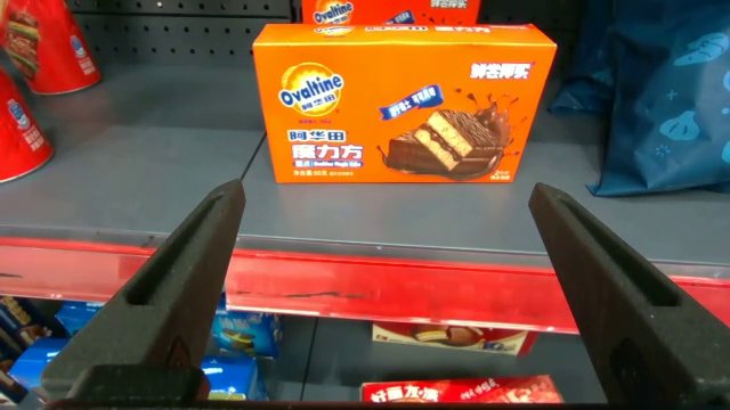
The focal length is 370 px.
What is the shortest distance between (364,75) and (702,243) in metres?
0.243

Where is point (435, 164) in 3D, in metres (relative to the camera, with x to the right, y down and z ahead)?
(0.053, -0.030, 0.281)

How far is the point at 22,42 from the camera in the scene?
367 millimetres

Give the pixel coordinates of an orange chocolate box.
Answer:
[402,103]

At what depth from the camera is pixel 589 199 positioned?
0.276 metres

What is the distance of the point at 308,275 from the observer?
23.7 centimetres

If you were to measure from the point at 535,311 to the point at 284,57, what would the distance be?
0.727 feet

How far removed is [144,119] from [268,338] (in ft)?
1.235

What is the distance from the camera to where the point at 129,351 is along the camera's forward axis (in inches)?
2.44

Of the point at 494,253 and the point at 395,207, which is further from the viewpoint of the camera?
the point at 395,207

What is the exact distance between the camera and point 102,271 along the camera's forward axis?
9.41 inches

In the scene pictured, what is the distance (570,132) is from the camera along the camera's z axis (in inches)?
14.28

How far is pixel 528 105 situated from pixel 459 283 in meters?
0.132

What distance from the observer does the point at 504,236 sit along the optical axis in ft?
0.803

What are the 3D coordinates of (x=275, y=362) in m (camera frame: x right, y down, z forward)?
(-0.146, 0.260, 0.610)

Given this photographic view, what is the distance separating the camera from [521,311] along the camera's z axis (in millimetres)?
239

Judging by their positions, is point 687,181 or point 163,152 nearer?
point 687,181

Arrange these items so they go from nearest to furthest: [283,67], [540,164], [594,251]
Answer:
[594,251]
[283,67]
[540,164]
